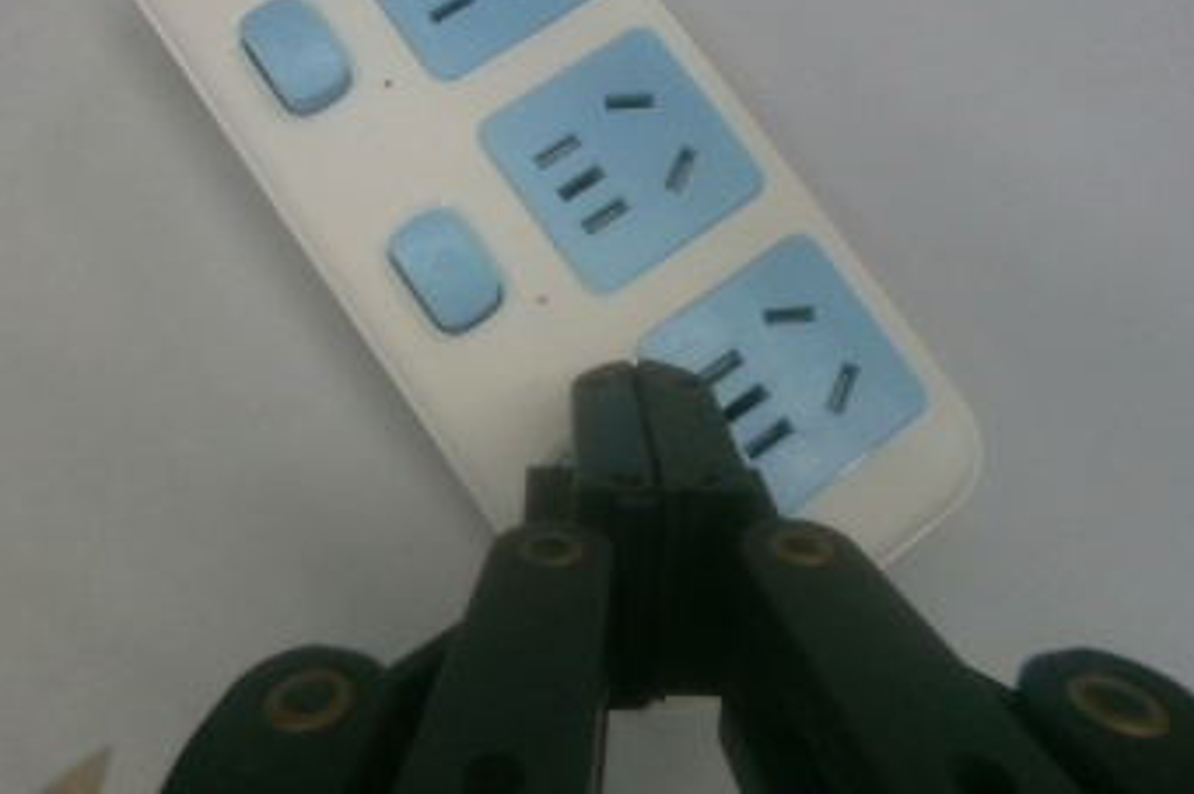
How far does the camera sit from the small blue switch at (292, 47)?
Roughly 0.115 m from the viewpoint.
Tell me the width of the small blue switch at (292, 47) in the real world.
Roughly 0.012 m.
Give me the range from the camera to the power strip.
It's roughly 0.115 m from the lens.
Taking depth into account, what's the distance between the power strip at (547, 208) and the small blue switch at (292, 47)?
0.046 m
